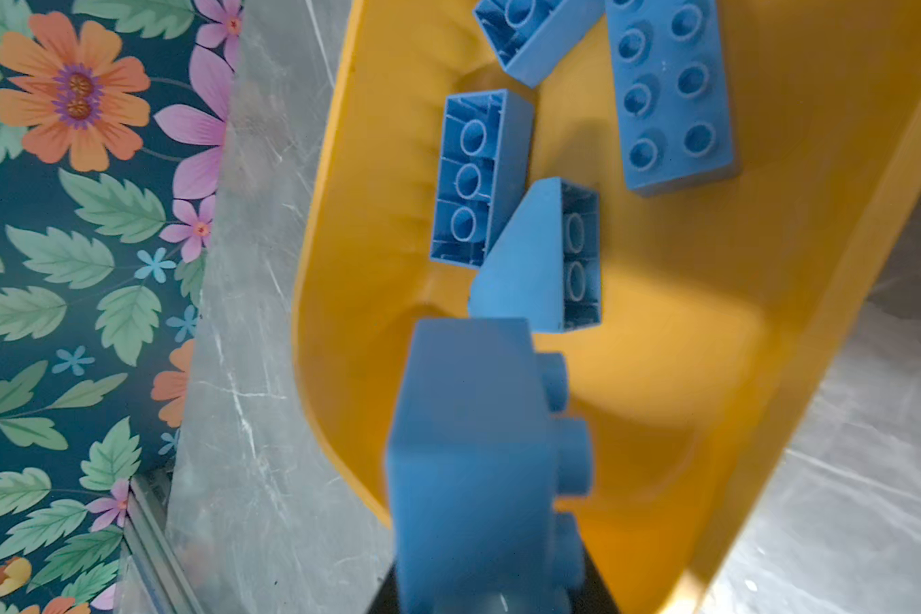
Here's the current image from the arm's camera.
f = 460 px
(1) If this photo were mirrored top-to-bottom, would the blue brick at (488, 117) appear on the right or left of the blue lego at (665, 36)?
a: right b: left
Solution: b
(2) Using column numbers that increase to the right, is the column of the blue brick at (488, 117) the bigger number compared with the blue lego at (665, 36)?
a: yes b: no
Solution: b
